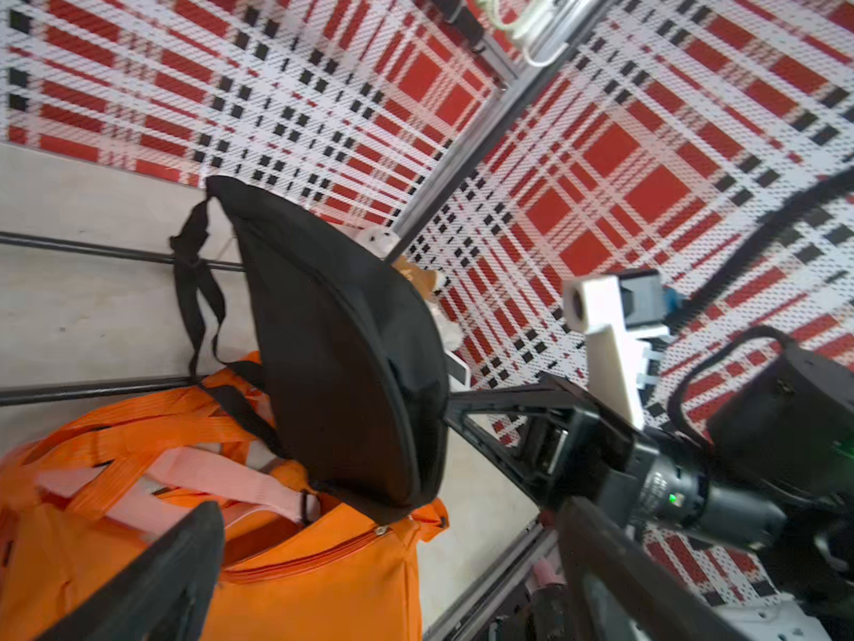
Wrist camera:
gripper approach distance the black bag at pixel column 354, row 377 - 12.1 centimetres
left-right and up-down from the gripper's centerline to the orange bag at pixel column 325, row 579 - Left 5.7 centimetres and down 25.4 centimetres
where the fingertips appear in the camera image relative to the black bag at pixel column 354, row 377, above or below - Below
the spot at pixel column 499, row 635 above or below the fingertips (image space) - Below
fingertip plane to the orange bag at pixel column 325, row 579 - 12.6 centimetres
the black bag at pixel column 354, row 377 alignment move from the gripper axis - Left 2.2 centimetres and down 4.4 centimetres
